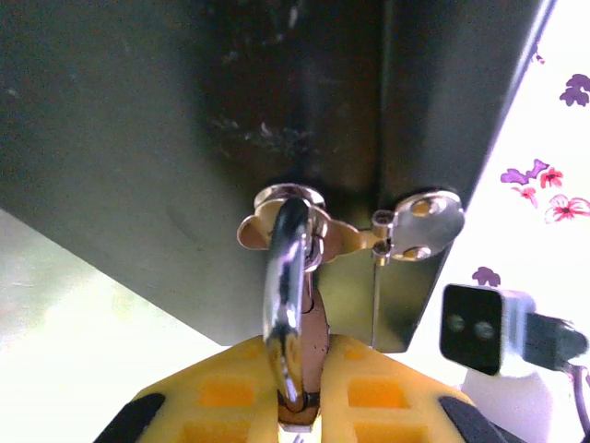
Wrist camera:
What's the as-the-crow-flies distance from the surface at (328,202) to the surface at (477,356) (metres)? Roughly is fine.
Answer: 0.16
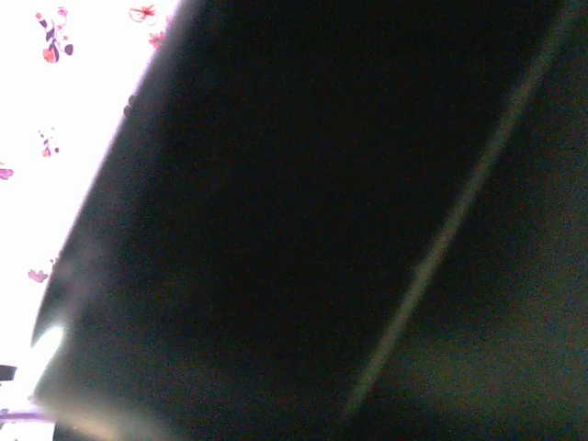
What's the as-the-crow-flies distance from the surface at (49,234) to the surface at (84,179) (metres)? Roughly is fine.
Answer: 0.14
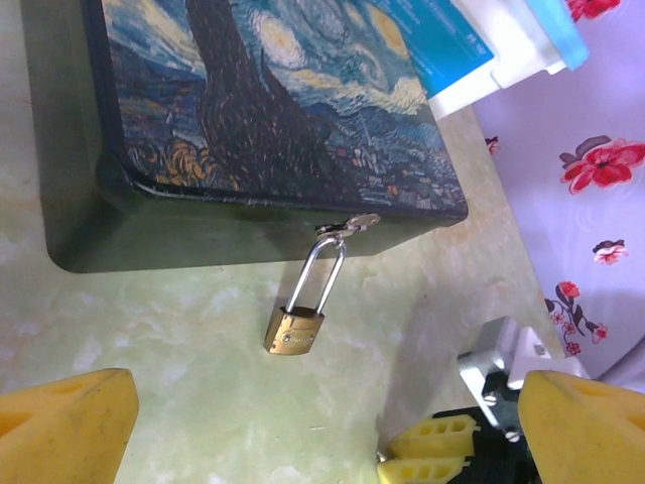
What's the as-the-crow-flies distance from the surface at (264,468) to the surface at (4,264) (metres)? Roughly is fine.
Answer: 0.15
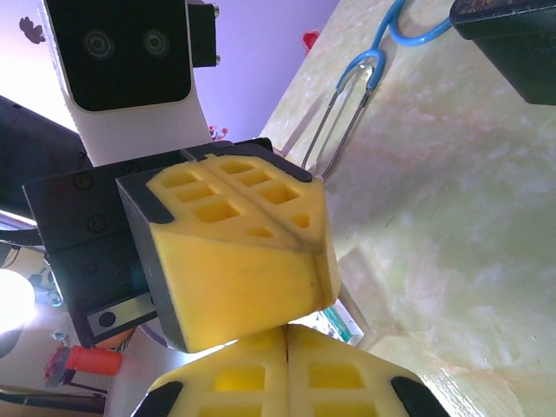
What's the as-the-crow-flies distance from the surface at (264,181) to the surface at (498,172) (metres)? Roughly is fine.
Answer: 0.19
